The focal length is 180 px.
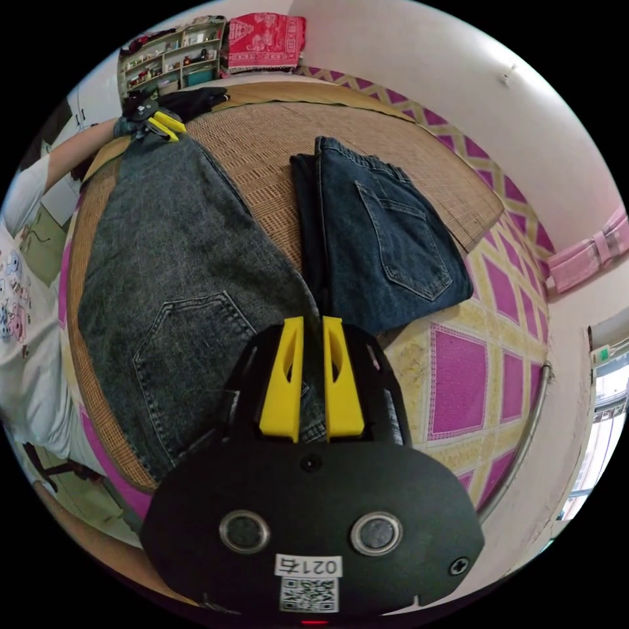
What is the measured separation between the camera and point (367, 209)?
0.20 metres

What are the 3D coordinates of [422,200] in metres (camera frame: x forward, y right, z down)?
(0.251, 0.191, -0.205)

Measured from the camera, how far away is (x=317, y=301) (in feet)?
0.62

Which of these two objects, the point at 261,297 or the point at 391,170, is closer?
the point at 261,297

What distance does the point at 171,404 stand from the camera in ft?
0.45

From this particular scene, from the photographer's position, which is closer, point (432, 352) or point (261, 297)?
point (261, 297)

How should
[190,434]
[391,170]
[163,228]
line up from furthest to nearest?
[391,170] > [163,228] > [190,434]

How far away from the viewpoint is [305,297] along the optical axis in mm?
162

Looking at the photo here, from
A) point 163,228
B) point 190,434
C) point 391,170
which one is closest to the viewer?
point 190,434

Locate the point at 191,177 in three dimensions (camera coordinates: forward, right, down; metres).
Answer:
(0.219, -0.208, -0.242)

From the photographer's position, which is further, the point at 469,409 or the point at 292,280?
the point at 469,409

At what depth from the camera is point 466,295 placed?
0.771ft

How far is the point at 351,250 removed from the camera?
0.613ft

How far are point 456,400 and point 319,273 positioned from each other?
277 mm

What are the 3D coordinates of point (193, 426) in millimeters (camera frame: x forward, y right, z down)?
(133, -110, 99)

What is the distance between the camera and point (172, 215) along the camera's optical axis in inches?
7.70

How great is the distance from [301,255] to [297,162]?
19.1cm

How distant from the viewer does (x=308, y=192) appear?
22.7 centimetres

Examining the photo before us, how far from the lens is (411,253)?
21.6 cm

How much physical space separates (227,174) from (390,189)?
266 millimetres

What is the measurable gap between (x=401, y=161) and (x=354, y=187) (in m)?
0.40

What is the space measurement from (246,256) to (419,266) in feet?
0.68

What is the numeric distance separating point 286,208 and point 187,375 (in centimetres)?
24.4
